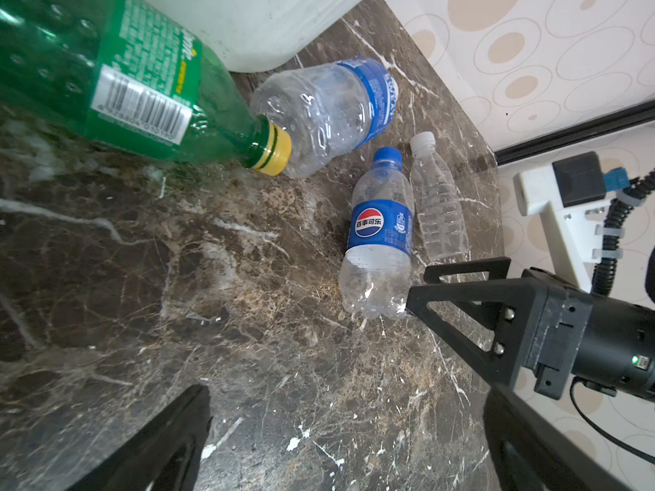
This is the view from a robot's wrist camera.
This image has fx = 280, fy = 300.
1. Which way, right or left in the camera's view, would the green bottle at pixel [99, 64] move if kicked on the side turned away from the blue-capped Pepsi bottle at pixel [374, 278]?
right
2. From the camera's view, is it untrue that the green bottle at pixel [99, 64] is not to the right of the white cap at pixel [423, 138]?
no
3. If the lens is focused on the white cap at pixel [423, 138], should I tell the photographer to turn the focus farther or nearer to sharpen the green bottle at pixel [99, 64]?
nearer
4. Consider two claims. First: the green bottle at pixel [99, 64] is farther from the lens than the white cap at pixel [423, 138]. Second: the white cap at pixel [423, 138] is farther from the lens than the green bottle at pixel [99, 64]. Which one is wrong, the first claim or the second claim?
the first claim
